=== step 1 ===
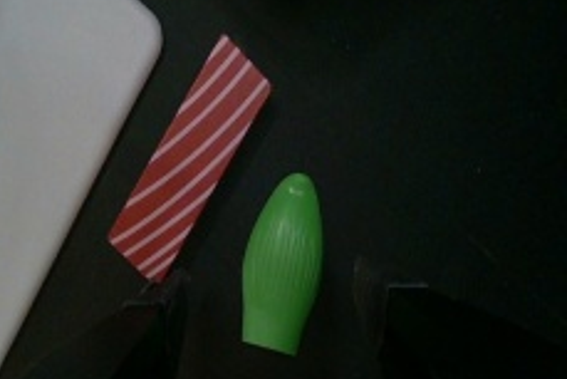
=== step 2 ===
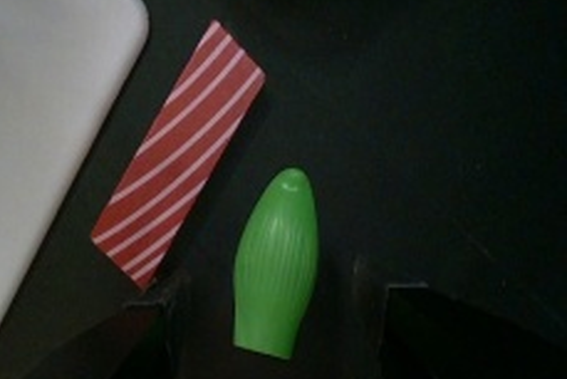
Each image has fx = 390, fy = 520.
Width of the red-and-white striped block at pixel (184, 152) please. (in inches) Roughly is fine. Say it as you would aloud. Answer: One inch
